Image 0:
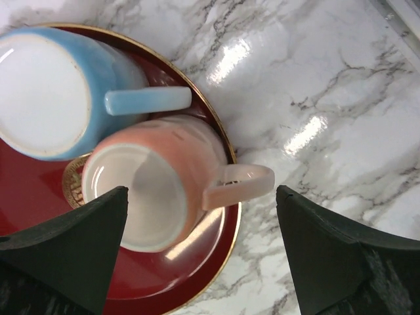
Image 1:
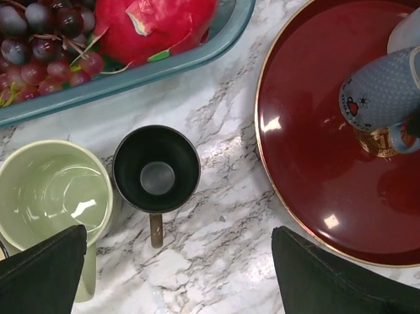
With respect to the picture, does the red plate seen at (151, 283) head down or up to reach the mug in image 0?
up
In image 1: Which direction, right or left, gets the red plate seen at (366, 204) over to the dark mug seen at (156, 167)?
left
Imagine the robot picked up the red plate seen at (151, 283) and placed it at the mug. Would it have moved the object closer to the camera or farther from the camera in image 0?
closer
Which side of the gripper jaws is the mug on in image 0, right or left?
left
